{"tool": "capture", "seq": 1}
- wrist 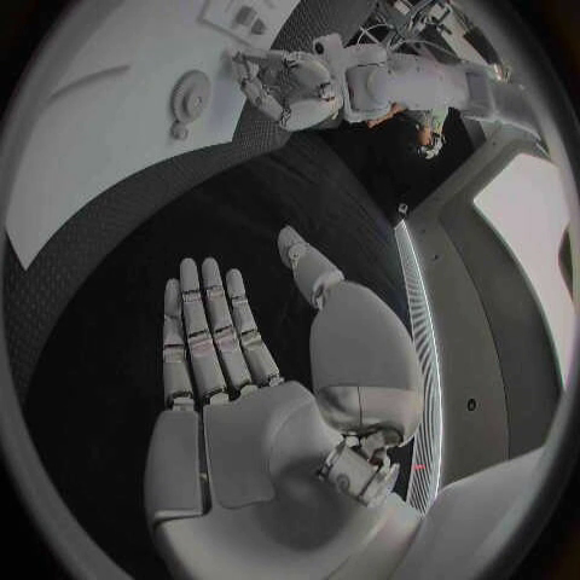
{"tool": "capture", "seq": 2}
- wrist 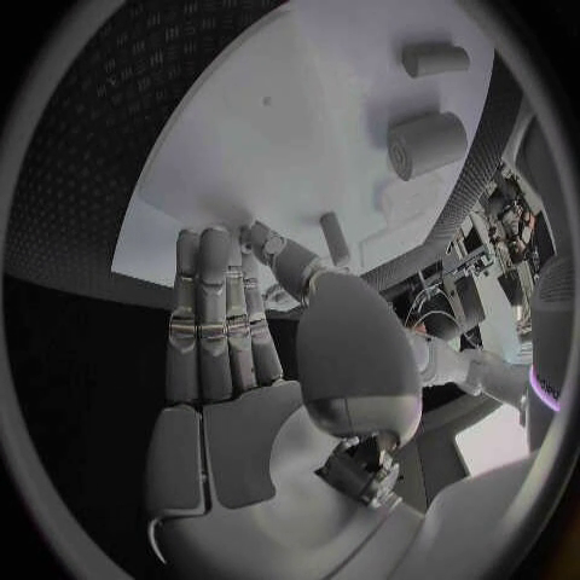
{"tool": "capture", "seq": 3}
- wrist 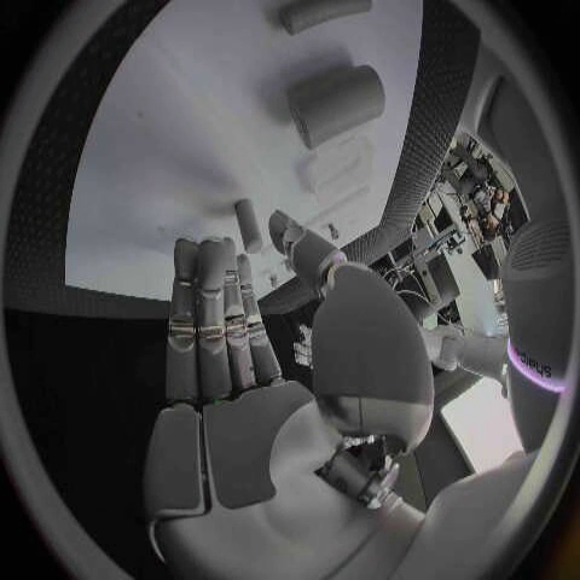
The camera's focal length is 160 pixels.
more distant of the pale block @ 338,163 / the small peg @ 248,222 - The pale block.
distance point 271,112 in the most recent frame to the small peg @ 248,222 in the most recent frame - 0.069 m.
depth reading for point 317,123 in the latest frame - 0.077 m.
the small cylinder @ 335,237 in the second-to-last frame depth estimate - 0.128 m.
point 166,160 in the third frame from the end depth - 0.183 m.
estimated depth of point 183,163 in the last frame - 0.085 m.
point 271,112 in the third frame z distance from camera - 0.087 m.
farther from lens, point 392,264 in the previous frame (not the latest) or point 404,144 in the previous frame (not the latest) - Point 392,264 in the previous frame (not the latest).
